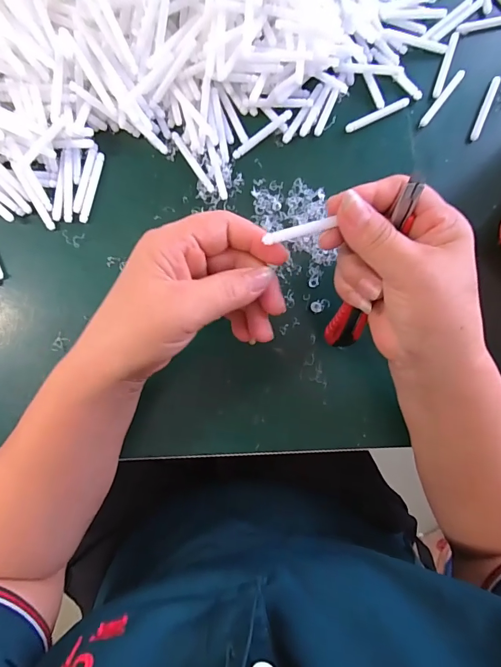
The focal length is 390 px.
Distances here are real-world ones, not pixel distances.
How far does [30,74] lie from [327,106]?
23.2 cm

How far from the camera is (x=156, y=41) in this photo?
0.303 meters

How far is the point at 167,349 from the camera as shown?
0.727 ft

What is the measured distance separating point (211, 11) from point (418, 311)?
10.71 inches

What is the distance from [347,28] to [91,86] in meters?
0.213

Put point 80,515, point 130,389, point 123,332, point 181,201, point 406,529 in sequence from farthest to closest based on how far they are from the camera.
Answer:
point 406,529, point 181,201, point 80,515, point 130,389, point 123,332

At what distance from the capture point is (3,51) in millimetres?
283

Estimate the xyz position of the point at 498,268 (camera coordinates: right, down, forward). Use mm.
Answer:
(211, -56, 334)

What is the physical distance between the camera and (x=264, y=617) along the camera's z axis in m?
0.215

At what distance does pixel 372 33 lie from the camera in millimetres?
326

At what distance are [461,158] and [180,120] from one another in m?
0.242

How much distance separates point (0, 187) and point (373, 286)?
11.82 inches

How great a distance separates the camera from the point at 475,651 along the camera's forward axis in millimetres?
191

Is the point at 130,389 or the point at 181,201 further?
the point at 181,201

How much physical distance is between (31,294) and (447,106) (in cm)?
38.7

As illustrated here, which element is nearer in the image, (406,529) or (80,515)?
(80,515)

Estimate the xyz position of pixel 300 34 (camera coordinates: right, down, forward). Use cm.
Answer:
(4.0, -23.5, 30.8)

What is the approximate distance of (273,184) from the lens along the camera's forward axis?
13.08 inches

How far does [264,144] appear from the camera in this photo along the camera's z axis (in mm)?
333

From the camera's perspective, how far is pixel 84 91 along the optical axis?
1.002ft

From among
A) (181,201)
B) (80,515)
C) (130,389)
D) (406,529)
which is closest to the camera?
(130,389)

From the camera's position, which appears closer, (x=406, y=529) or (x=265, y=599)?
(x=265, y=599)

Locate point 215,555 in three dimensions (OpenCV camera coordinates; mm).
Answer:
(-26, 169, 297)
